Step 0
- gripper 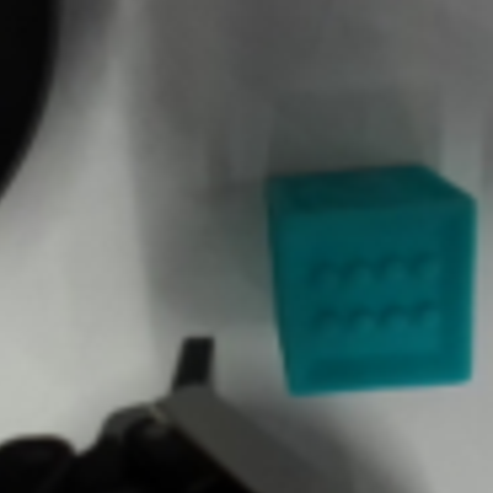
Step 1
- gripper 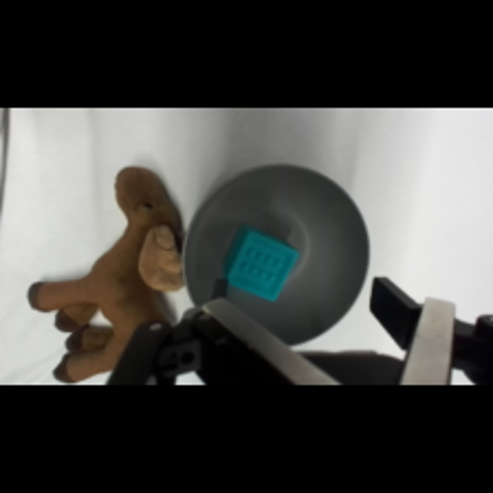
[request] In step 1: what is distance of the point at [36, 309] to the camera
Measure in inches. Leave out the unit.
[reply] 10.6
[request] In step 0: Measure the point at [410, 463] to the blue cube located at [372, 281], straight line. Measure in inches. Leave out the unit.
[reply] 4.2
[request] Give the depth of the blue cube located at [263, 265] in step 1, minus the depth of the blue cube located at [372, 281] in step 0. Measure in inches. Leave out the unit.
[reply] 2.9
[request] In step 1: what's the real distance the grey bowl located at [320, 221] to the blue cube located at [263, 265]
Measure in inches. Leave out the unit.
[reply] 3.2
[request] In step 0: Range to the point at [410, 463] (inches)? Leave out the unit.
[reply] 9.7
